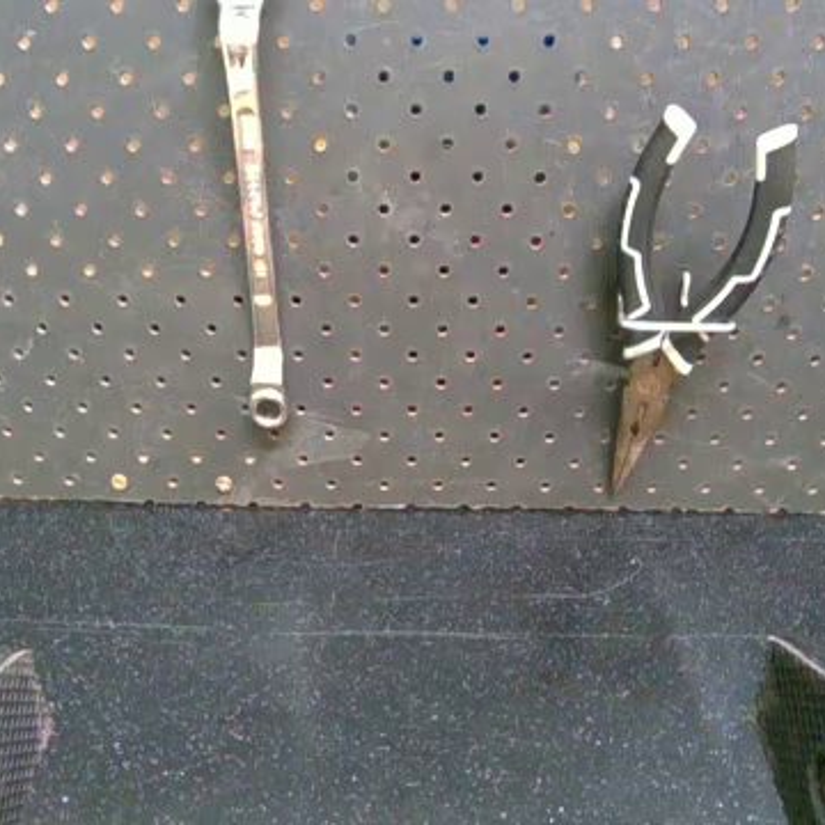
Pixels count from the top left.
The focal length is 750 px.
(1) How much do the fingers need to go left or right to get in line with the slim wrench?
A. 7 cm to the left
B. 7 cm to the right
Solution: A. 7 cm to the left
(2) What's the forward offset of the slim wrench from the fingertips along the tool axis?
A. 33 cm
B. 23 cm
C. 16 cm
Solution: B. 23 cm
